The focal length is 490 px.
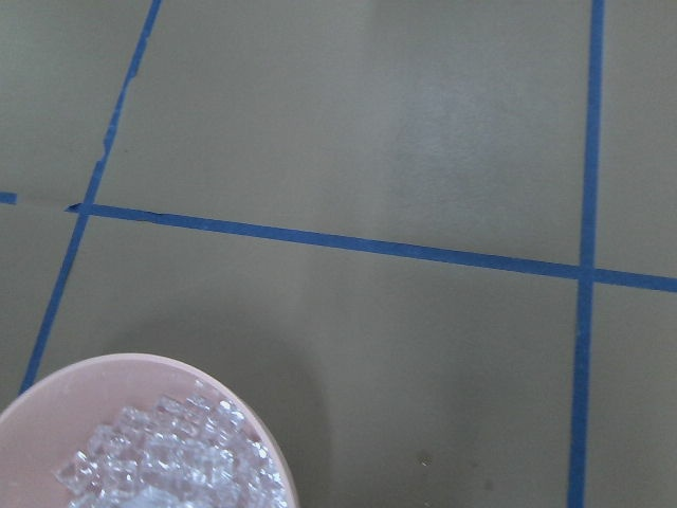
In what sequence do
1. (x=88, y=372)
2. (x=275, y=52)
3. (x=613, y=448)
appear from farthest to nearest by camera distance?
1. (x=275, y=52)
2. (x=613, y=448)
3. (x=88, y=372)

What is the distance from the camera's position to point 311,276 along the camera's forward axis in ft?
1.234

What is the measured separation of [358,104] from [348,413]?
0.813 feet

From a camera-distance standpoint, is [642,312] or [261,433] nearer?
[261,433]

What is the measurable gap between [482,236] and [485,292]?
0.140 ft

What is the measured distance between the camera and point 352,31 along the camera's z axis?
0.435m

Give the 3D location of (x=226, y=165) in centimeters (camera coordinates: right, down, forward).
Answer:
(-9.6, -7.4, 41.5)

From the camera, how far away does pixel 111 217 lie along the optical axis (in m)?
0.418

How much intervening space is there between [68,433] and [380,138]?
31.0 cm

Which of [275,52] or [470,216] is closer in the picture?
[470,216]

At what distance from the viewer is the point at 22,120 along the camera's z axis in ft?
1.518

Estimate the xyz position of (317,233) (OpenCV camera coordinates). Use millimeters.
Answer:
(-17, -15, 385)

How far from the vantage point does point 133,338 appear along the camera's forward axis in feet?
1.259

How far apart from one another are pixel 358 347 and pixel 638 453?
0.633 ft

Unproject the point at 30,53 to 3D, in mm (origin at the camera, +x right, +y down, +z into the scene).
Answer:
(-309, -199, 486)

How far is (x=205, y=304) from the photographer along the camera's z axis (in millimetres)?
383

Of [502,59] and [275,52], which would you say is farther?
[275,52]

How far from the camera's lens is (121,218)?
41.6 centimetres

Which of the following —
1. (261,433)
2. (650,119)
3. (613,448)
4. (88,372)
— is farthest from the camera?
(650,119)

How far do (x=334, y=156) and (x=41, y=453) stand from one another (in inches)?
11.54

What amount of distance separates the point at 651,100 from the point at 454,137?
0.152 meters

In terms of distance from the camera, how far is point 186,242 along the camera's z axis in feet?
1.312

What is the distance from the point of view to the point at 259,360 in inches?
14.32
